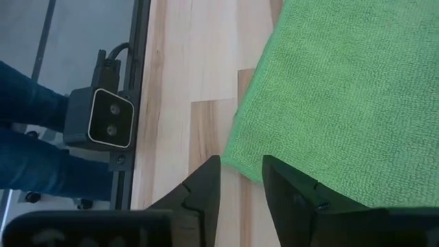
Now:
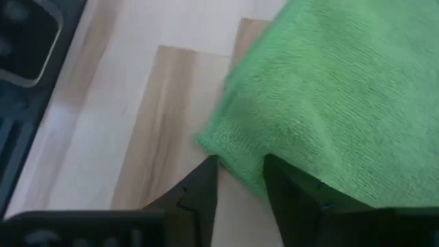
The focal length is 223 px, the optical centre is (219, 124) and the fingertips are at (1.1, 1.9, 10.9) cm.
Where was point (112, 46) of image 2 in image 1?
[163, 110]
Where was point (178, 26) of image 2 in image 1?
[199, 87]
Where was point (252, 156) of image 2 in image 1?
[259, 163]
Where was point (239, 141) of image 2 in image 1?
[249, 155]
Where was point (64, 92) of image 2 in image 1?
[143, 146]
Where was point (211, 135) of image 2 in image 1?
[229, 155]
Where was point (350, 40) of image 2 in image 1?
[306, 69]
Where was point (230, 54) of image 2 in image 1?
[236, 96]
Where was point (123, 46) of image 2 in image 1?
[170, 109]
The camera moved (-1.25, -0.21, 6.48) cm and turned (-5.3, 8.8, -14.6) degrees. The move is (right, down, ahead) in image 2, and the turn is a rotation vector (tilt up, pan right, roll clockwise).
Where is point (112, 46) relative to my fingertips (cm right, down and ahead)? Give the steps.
In image 1: (163, 110)
Lens distortion: small
With the camera's turn undone = (163, 110) rotated by (5.3, -8.8, 14.6) degrees = (133, 69)
Disparity in y = 69 - 46 = 23 px
Pixels from centre = 69 - 124 = -55 px
Depth = (focal length · move down - pixels from centre · move ahead) / disparity = (223 · (-0.21) - (-55) · 6.48) / 23 = (-46.83 - (-356.4)) / 23 = 309.57 / 23 = 13.5 cm
Right of the camera = (x - centre x) · depth / focal length = (112 - 219) · 13.5 / 223 = -6.5 cm
Down from the camera = (y - centre y) · depth / focal length = (46 - 124) · 13.5 / 223 = -4.7 cm
From the fingertips = (right, down, depth) - fingertips = (-6.5, -4.7, 13.5) - (1.1, 1.9, 10.9) = (-7.6, -6.6, 2.6) cm
Is that point where the fingertips would close? no
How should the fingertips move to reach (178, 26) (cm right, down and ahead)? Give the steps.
In image 1: (199, 87)
Lens distortion: small
With the camera's turn undone = (199, 87) rotated by (5.3, -8.8, 14.6) degrees = (177, 56)
Disparity in y = 56 - 26 = 30 px
Pixels from centre = 56 - 124 = -68 px
Depth = (focal length · move down - pixels from centre · move ahead) / disparity = (223 · (-0.21) - (-68) · 6.48) / 30 = (-46.83 - (-440.64)) / 30 = 393.81 / 30 = 13.1 cm
Right of the camera = (x - centre x) · depth / focal length = (178 - 219) · 13.1 / 223 = -2.4 cm
Down from the camera = (y - centre y) · depth / focal length = (26 - 124) · 13.1 / 223 = -5.8 cm
From the fingertips = (right, down, depth) - fingertips = (-2.4, -5.8, 13.1) - (1.1, 1.9, 10.9) = (-3.5, -7.7, 2.2) cm
Is that point where the fingertips would close? no
